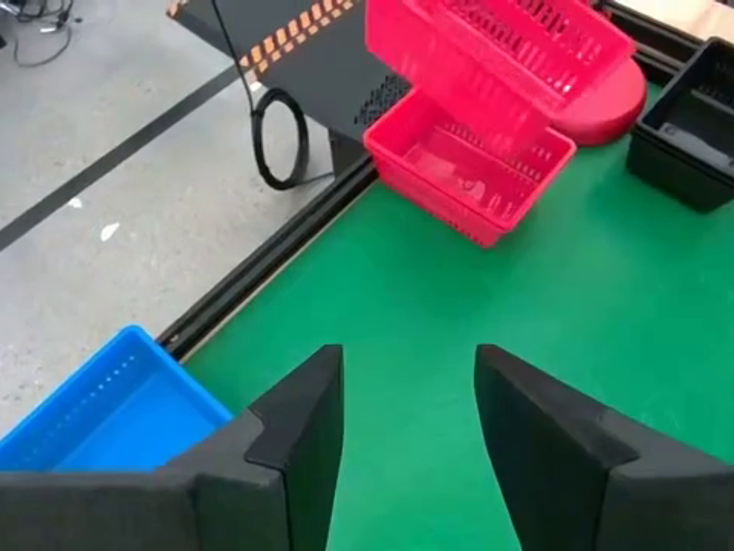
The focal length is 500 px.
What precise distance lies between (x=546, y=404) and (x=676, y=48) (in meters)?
0.629

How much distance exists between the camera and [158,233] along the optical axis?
1458mm

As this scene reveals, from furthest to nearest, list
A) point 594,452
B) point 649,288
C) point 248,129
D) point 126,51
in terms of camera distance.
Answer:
point 126,51 → point 248,129 → point 649,288 → point 594,452

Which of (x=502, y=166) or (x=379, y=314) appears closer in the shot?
(x=379, y=314)

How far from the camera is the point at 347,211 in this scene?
1.554 ft

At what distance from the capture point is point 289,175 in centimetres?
149.8

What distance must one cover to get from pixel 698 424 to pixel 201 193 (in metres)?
1.422

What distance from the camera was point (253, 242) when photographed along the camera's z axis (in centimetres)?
143.2

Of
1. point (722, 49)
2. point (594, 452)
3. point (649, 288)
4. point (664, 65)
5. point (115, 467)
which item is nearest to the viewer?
point (594, 452)

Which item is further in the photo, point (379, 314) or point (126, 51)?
point (126, 51)

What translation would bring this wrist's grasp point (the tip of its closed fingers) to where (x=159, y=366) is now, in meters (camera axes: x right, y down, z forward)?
(-0.160, 0.046, 0.246)

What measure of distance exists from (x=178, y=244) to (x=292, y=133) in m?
0.494

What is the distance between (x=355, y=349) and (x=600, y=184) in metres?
0.289

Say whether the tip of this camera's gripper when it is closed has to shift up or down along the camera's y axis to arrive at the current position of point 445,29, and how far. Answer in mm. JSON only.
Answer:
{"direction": "up", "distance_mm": 189}

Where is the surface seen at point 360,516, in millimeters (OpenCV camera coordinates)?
(-5, 172, 350)

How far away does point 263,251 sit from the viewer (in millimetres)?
436

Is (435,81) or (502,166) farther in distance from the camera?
(502,166)

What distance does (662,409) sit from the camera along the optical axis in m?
0.380

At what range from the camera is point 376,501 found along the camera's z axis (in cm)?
35.5

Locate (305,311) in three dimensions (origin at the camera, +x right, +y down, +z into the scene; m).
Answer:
(-0.054, 0.031, 0.427)

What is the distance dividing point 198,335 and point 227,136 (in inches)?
52.94

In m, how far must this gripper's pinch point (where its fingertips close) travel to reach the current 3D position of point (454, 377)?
0.300

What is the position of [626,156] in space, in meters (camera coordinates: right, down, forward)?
(0.259, -0.119, 0.495)

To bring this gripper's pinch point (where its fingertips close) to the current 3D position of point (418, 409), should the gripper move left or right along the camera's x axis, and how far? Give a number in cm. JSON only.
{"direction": "right", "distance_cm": 3.0}

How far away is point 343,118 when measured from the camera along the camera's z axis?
5.248 feet

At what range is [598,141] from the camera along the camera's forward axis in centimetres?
50.1

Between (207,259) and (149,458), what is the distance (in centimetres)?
110.1
